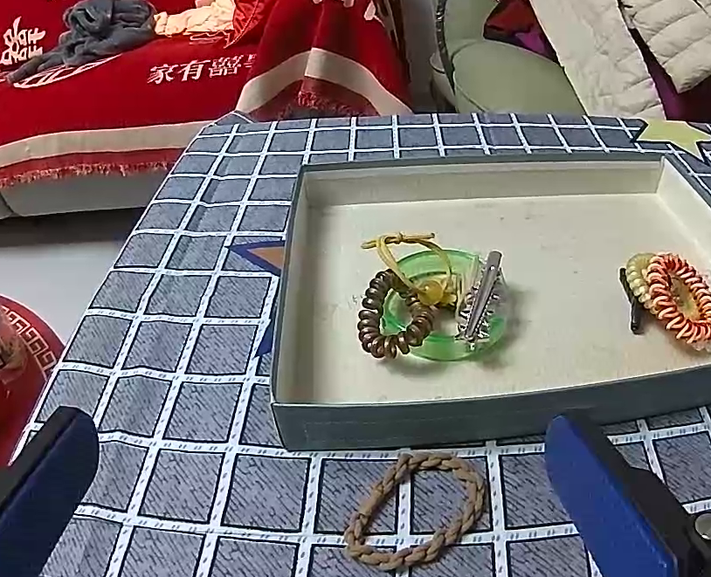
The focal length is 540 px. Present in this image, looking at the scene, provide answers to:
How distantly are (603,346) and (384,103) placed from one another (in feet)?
2.563

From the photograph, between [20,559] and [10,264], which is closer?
[20,559]

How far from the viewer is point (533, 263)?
32.6 centimetres

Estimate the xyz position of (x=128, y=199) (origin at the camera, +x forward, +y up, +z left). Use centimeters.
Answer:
(116.7, 20.5, 52.8)

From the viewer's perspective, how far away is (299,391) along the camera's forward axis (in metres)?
0.259

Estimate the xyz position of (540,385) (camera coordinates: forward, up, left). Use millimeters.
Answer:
(254, -49, -92)

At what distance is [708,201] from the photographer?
323 mm

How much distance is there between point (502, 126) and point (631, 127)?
0.141 m

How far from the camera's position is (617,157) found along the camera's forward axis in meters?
0.374

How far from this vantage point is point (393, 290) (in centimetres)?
28.6

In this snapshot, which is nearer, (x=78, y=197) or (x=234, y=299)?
(x=234, y=299)

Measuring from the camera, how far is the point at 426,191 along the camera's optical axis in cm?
38.5

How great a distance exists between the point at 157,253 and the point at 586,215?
306 mm

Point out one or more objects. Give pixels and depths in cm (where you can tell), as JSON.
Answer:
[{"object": "orange coil tie", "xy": [679, 302]}, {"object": "red sofa", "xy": [104, 10], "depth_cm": 116.7}, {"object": "grey tray", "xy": [445, 427], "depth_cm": 22.5}, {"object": "tan braided bracelet", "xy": [417, 511]}, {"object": "green bangle", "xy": [441, 306]}]

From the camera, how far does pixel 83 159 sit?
1061 millimetres

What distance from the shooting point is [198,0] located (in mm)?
1324

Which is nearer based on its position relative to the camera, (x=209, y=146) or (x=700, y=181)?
(x=700, y=181)

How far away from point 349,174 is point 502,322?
0.539 feet
